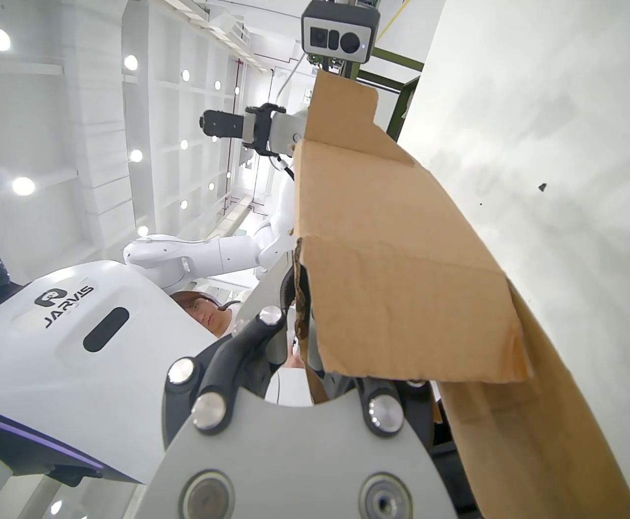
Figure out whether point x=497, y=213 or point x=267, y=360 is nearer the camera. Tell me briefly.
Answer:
Point x=267, y=360, I think.
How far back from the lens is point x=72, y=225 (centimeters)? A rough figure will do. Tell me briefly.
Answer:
339 cm from the camera.
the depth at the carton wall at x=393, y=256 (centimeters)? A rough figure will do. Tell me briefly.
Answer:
8 cm or so.
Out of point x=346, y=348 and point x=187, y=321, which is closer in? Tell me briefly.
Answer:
Pretty sure it's point x=346, y=348.
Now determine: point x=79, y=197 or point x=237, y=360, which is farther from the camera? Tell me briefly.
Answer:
Looks like point x=79, y=197.
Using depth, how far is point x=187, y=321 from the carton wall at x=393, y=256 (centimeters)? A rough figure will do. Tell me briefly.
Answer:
Just about 41 cm.
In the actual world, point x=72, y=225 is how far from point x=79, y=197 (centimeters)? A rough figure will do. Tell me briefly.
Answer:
That's roughly 45 cm.
